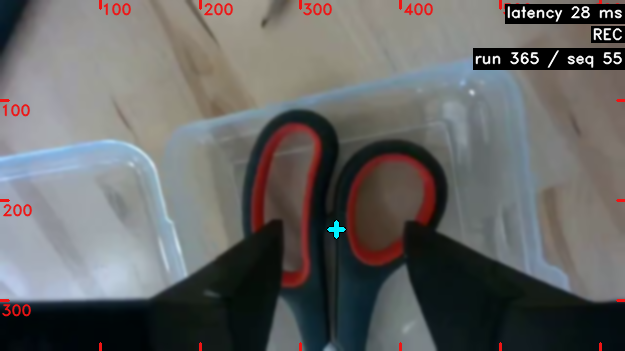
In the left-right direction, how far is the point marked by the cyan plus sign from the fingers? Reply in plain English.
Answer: Close to 0.2 centimeters left.
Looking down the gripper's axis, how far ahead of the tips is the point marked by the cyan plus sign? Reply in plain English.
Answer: 0.8 centimeters more.
